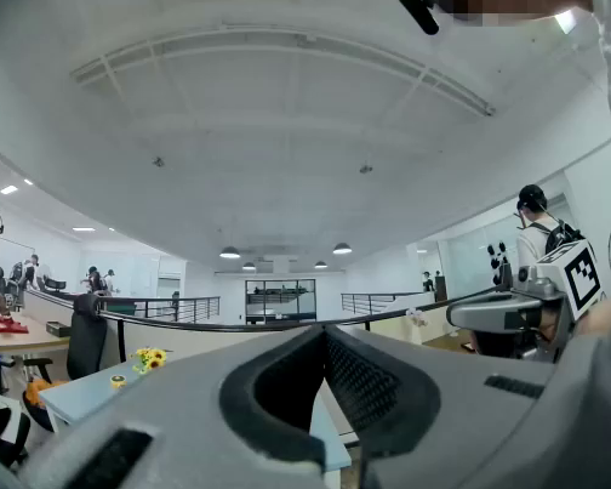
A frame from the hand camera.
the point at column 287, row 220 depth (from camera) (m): 5.68
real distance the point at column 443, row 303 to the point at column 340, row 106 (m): 2.77
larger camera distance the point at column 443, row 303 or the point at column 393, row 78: point at column 393, row 78
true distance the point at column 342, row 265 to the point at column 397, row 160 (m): 5.85
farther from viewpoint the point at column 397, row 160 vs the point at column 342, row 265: point at column 342, row 265
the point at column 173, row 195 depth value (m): 3.77
